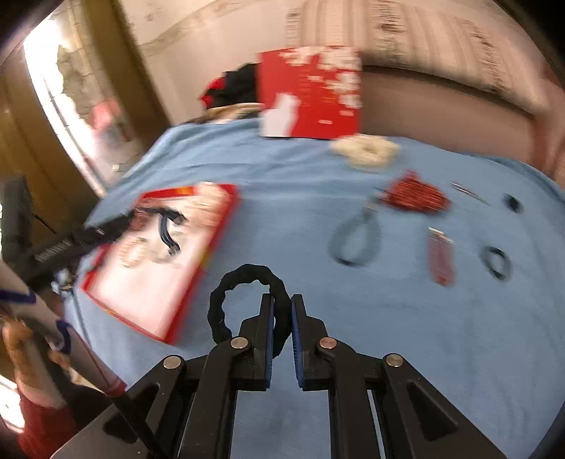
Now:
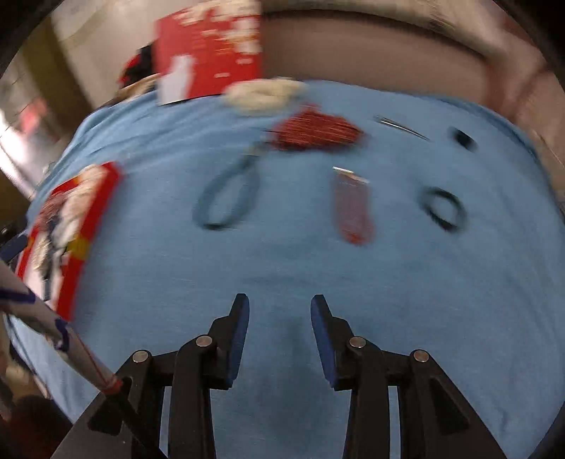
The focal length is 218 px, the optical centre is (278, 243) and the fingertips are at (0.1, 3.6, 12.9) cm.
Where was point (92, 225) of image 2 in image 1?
[214, 239]
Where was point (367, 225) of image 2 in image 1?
[450, 272]
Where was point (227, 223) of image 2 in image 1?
[358, 261]
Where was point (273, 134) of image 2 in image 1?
[386, 193]
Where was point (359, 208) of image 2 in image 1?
[446, 260]
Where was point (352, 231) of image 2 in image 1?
[441, 275]
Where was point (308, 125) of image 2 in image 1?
[412, 190]
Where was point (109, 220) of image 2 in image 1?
[230, 238]
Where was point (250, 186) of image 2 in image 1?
[372, 234]
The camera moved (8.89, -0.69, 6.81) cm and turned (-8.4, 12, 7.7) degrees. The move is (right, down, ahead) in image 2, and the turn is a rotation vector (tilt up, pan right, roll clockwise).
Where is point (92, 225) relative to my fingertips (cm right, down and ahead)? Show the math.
In image 1: (214, 239)
Lens distortion: too large to triangulate
Depth by eye ~ 21.0 cm
Right of the camera ~ -24.9 cm
Down from the camera ~ -2.4 cm
From the fingertips = (right, down, depth) - fingertips = (-24.9, -2.4, 21.0) - (0.1, 3.6, 12.9) = (-25.0, -6.0, 8.1) cm
Would the fingertips close on that exact spot? no
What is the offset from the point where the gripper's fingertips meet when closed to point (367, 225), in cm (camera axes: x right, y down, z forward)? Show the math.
In image 1: (450, 272)
Lens distortion: too large to triangulate
Depth by eye ~ 17.8 cm
Right of the camera ~ 7.7 cm
Down from the camera ~ -1.6 cm
From the fingertips = (right, down, depth) - fingertips = (7.7, -1.6, 17.8) - (0.1, 3.6, 12.9) = (7.6, -5.2, 4.9) cm
Would the fingertips close on that exact spot? no
